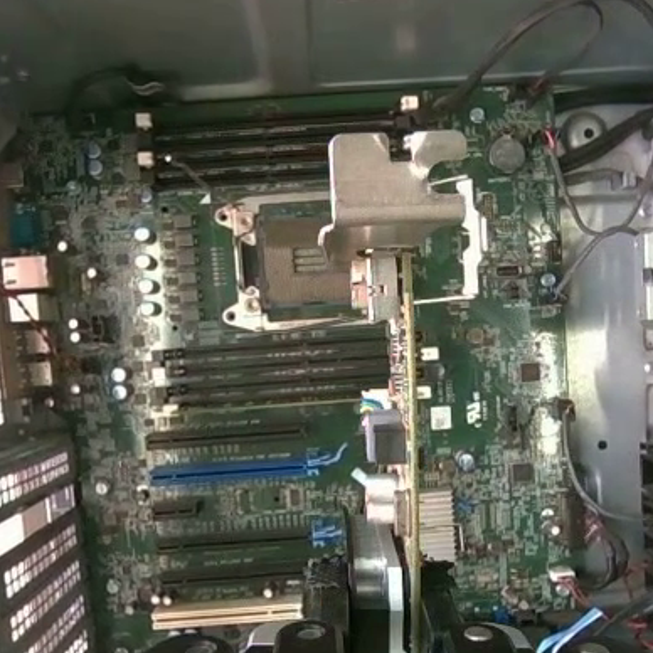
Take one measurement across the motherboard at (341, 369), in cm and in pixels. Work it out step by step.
Real span ~ 29.6 cm
Opposite edges: (42, 390), (562, 355)
Span in the image = sqrt((562 - 42)**2 + (390 - 355)**2) = 521 px
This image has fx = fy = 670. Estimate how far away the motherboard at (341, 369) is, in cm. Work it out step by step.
Depth = focal length * real span / span in the image = 670 * 29.6 / 521 = 38.1 cm
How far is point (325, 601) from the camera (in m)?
0.128
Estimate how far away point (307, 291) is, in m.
0.373
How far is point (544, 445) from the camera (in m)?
0.385
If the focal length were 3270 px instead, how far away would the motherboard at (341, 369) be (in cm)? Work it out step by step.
Depth = focal length * real span / span in the image = 3270 * 29.6 / 521 = 185.8 cm
